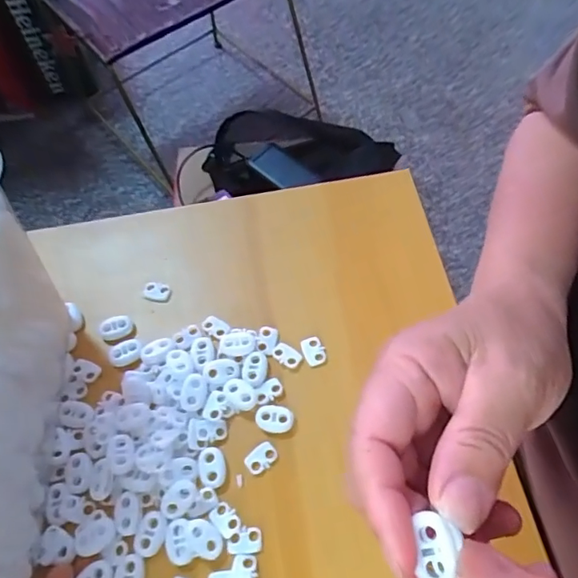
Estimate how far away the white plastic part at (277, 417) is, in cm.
30.2
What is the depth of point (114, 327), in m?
0.336
